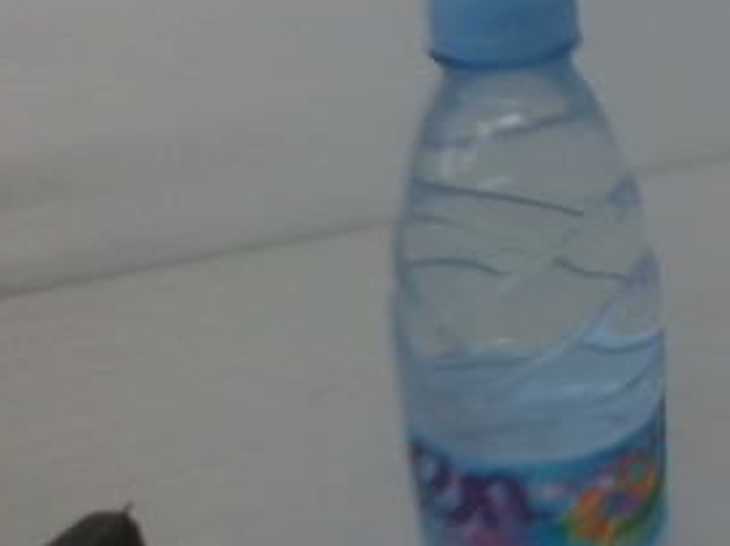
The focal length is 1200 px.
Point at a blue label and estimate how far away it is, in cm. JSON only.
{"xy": [544, 523], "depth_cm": 28.4}
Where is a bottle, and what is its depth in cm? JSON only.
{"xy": [526, 283], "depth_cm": 26.0}
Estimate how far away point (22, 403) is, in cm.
43.0
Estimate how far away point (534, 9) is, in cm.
24.2
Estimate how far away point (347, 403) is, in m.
0.408
